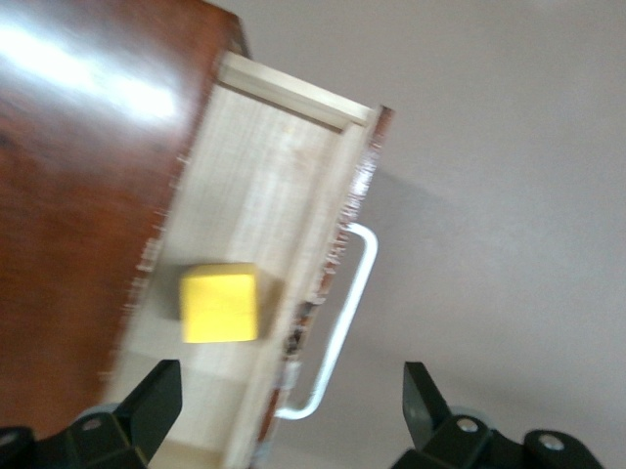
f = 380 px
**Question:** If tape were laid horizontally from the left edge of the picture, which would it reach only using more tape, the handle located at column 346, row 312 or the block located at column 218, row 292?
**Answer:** The handle.

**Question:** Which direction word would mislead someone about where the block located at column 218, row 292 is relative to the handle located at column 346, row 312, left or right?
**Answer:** Right.

